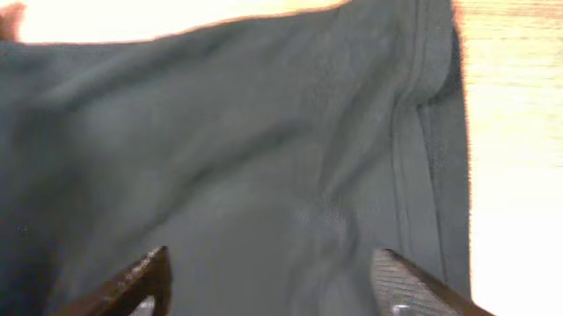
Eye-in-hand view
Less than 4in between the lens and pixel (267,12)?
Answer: Nope.
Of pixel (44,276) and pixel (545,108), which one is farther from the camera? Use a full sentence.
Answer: Given pixel (545,108) and pixel (44,276), the farther one from the lens is pixel (44,276).
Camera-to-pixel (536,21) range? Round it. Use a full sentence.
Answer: The estimated depth of pixel (536,21) from the camera is 6in.
